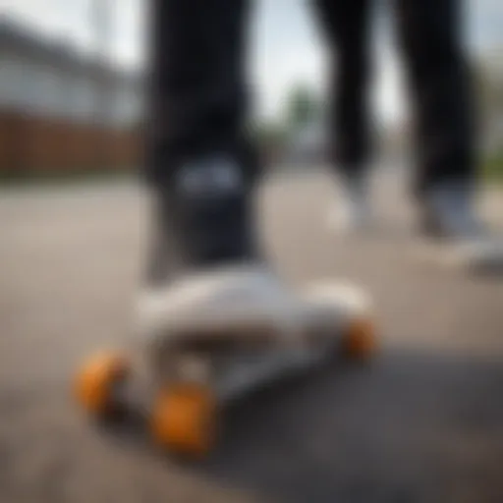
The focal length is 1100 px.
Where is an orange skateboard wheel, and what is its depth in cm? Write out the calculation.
Position in the image: (185, 419)
Opposite edges: (179, 384), (192, 456)
Size in the image = sqrt((192 - 179)**2 + (456 - 384)**2) = 73 px
Actual size ~ 7.5 cm
Distance from the camera = focal length * actual size / size in the image = 1100 * 7.5 / 73 = 113.0 cm
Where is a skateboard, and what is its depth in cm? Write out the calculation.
Position in the image: (222, 353)
Opposite edges: (78, 400), (366, 300)
Size in the image = sqrt((366 - 78)**2 + (400 - 300)**2) = 305 px
Actual size ~ 33.8 cm
Distance from the camera = focal length * actual size / size in the image = 1100 * 33.8 / 305 = 121.9 cm
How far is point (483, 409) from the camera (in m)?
1.20
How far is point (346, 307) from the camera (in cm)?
140.0
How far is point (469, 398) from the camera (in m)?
1.24
